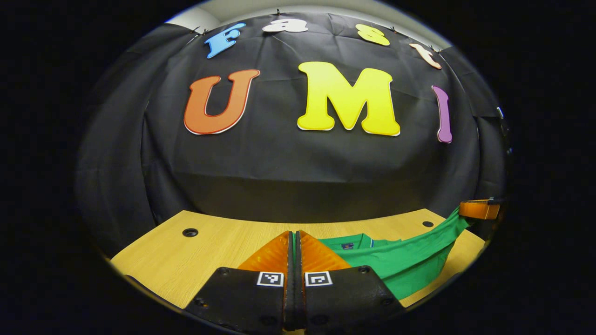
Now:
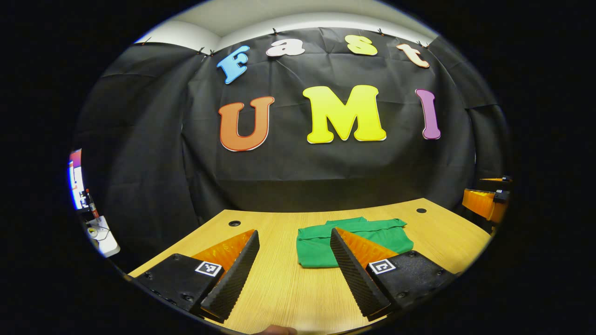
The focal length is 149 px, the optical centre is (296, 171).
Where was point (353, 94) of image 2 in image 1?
[363, 76]
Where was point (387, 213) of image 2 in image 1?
[392, 229]
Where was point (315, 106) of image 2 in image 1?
[313, 83]
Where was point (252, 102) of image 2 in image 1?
[231, 75]
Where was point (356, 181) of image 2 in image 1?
[359, 186]
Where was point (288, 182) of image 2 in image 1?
[264, 182]
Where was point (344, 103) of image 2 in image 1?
[352, 84]
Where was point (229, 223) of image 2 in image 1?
[183, 231]
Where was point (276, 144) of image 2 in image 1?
[253, 128]
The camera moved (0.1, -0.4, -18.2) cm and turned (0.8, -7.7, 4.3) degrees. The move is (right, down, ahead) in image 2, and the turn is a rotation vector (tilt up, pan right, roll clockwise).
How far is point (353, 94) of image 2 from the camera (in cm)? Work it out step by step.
In image 1: (363, 76)
Lens distortion: too large to triangulate
Depth by eye ≈ 52.7 cm
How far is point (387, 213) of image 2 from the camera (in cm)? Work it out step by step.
In image 1: (392, 229)
Lens distortion: too large to triangulate
Depth by eye ≈ 51.5 cm
